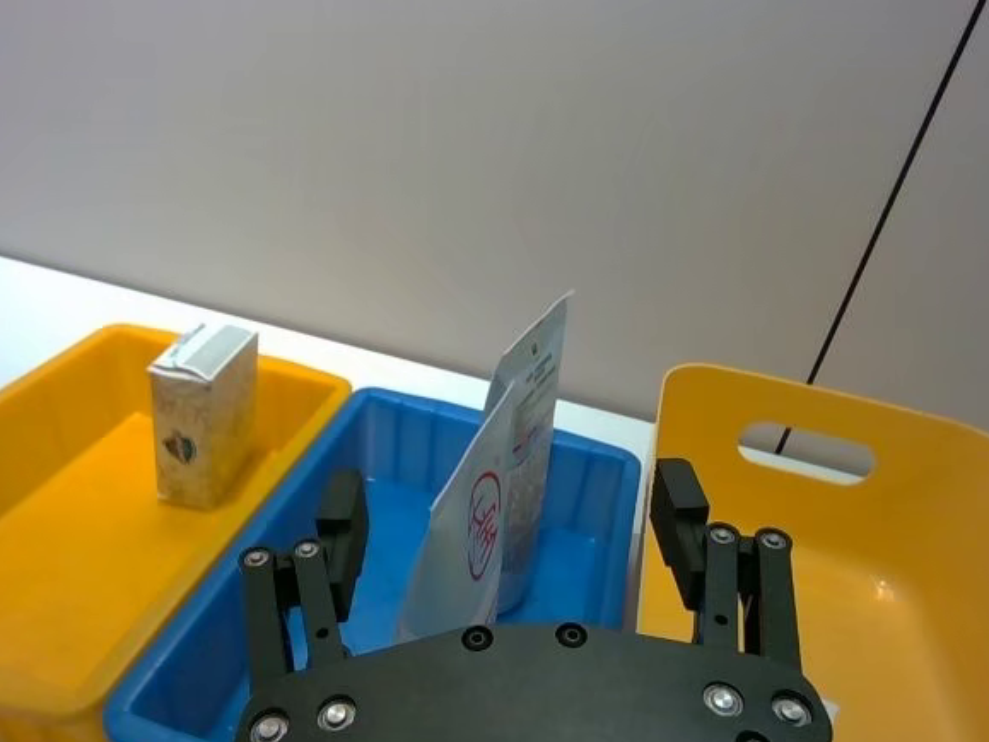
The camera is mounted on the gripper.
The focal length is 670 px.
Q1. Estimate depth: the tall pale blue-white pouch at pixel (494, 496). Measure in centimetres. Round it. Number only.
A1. 23

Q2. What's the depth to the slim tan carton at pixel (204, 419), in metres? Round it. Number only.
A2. 0.34

